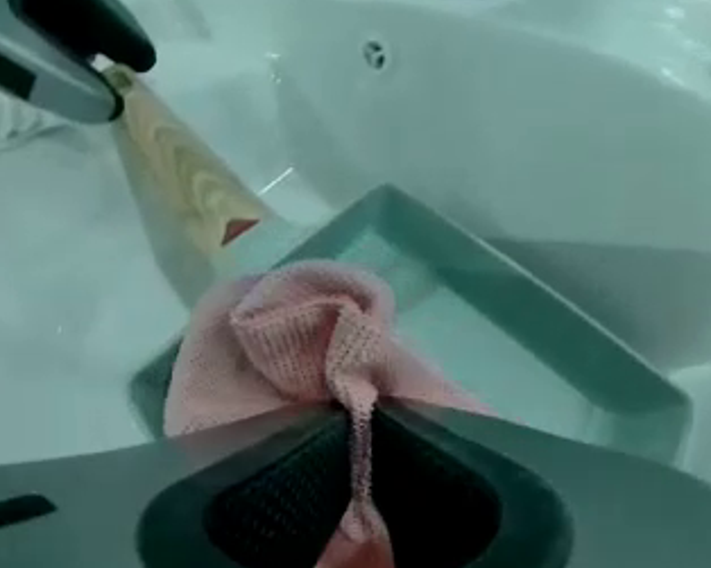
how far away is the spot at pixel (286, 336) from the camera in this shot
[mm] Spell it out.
One hundred nine millimetres
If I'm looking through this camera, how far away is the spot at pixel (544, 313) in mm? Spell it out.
One hundred seventy millimetres
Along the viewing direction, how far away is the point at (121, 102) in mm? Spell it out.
One hundred fifty-seven millimetres
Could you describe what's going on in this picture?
A dark gripper at the bottom of the view is pinching a pink knitted cloth over a greenish rectangular tray. The tray sits in a pale basin with a small drain opening, and another gripper at the upper left is holding a wooden handle.
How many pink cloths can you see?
There is one pink cloth.
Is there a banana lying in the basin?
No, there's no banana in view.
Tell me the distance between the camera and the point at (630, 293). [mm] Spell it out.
One hundred forty-four millimetres
